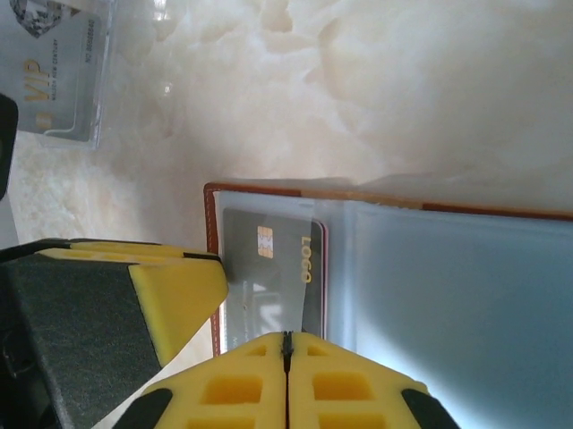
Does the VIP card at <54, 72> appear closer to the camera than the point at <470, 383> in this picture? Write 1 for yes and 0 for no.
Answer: 0
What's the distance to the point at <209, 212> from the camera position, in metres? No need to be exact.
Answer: 0.16 metres.
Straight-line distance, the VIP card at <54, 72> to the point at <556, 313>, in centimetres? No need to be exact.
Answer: 26 centimetres.
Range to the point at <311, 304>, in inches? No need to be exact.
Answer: 5 inches.
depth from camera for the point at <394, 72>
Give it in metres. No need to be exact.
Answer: 0.09 metres.
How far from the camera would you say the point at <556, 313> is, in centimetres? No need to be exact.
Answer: 8 centimetres.
